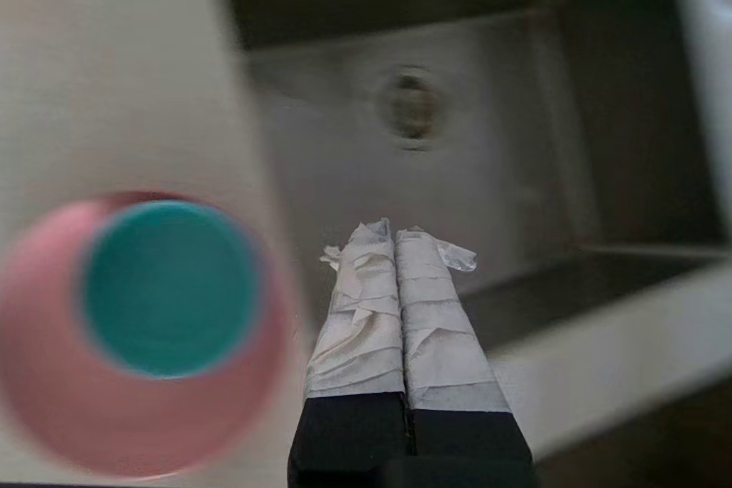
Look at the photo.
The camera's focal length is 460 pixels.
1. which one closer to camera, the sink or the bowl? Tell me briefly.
I'd say the bowl.
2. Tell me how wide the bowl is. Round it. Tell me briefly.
It measures about 0.11 m.
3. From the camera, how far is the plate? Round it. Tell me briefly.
Maybe 0.32 m.
